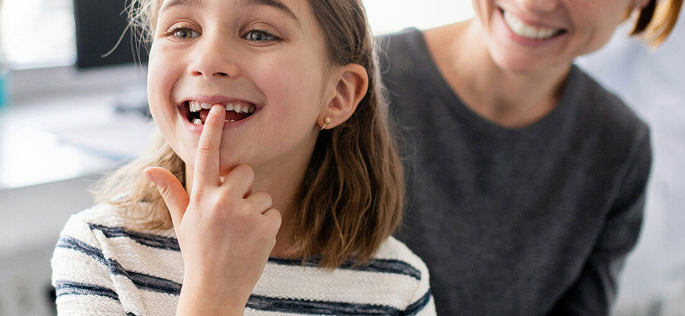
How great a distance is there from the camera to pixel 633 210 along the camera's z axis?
1.23 meters

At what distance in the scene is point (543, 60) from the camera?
1117 mm

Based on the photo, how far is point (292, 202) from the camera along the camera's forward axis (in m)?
0.89

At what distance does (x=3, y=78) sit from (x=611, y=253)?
1.66 meters

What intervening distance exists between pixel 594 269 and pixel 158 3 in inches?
30.0

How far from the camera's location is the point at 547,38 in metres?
1.12

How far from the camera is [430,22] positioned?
10.4 ft

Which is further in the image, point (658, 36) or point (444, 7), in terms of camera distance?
point (444, 7)

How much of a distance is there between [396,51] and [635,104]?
1178 mm

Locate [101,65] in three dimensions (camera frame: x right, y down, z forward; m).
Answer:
(-0.58, -0.23, 1.82)

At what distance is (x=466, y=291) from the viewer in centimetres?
107

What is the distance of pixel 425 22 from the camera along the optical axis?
316 cm

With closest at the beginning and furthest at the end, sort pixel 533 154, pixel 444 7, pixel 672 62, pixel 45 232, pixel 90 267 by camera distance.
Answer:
pixel 90 267 < pixel 533 154 < pixel 45 232 < pixel 672 62 < pixel 444 7

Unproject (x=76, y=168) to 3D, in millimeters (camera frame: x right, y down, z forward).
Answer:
(-558, 22, 1563)

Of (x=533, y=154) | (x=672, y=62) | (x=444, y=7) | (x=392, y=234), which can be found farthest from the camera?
(x=444, y=7)

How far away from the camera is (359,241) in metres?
0.87

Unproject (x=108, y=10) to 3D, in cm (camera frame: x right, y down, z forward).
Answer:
(-55, -34, 174)

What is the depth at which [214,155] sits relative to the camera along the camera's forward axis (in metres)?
0.70

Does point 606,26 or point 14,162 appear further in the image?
point 14,162

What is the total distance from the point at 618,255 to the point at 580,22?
14.4 inches

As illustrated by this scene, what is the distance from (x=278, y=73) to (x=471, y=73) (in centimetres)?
53

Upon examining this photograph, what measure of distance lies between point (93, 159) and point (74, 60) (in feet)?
1.56

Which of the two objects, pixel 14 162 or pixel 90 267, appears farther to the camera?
pixel 14 162
